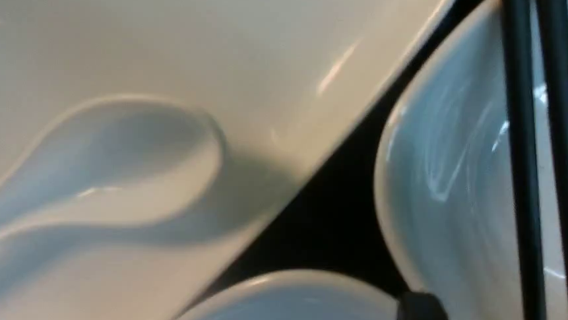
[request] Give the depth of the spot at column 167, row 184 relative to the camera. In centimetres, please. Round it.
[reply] 18
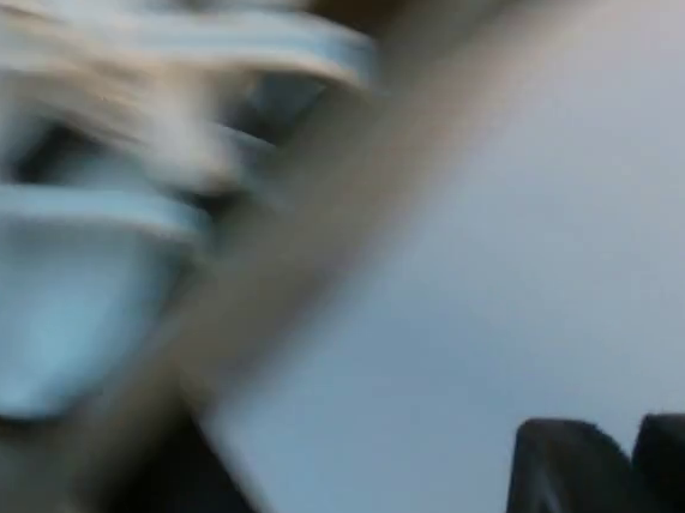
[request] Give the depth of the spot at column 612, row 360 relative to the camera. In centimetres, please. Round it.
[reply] 30
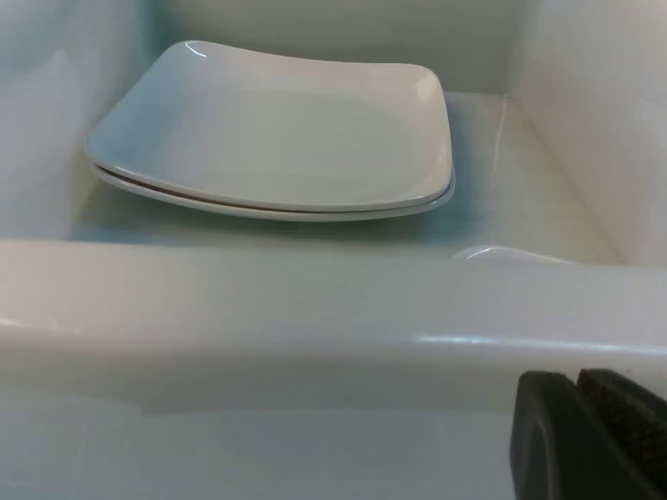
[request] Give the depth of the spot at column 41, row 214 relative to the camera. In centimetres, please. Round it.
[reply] 35
